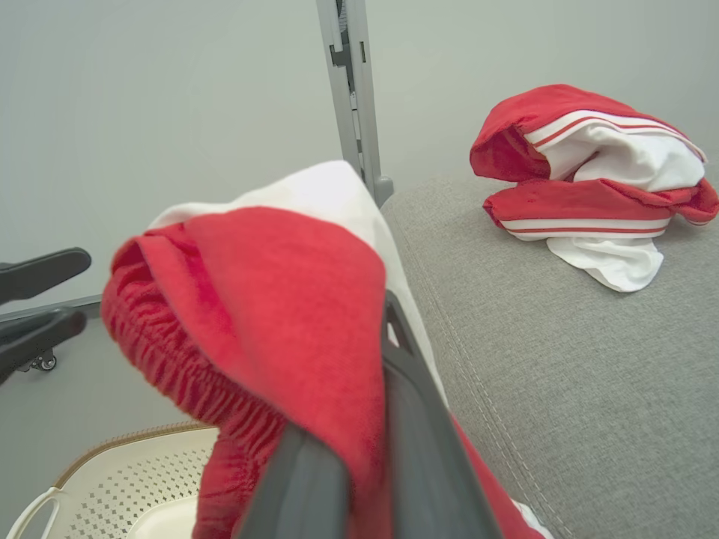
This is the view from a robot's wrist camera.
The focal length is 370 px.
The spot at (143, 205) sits 76.4 cm from the camera.
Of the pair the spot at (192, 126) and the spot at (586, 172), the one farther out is the spot at (192, 126).
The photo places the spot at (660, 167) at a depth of 25.9 cm.
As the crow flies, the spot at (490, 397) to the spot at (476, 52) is 68.6 cm.
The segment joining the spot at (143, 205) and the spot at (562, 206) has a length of 78.3 cm.
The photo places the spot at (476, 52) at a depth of 69.5 cm.
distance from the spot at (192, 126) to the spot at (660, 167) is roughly 72.2 cm
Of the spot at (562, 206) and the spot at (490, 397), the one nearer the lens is the spot at (490, 397).
